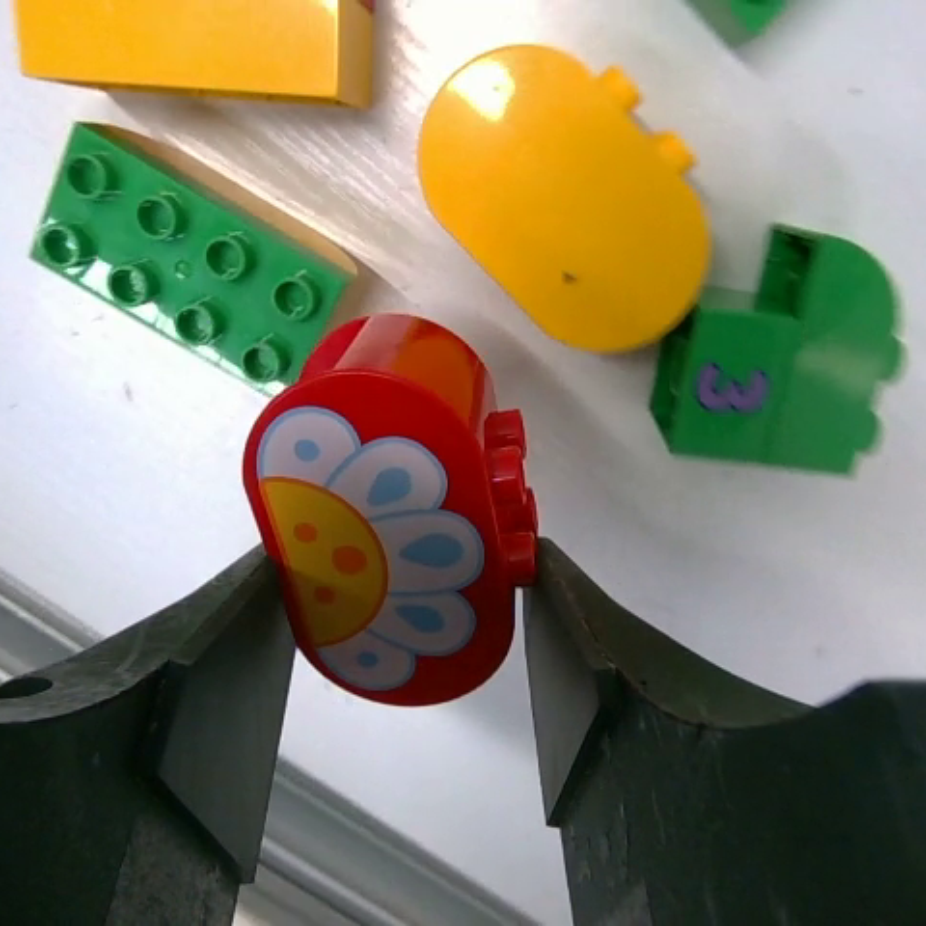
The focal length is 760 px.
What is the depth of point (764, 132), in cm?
16.2
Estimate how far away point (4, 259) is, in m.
0.191
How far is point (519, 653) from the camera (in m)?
0.217
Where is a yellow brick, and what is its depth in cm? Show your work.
Location: (282, 49)
Opposite edges: (22, 53), (371, 53)
Size in pixels = 371 - 22 = 349 px
True size ≈ 6.7 cm
Depth = focal length * true size / size in pixels = 760 * 6.7 / 349 = 14.6 cm
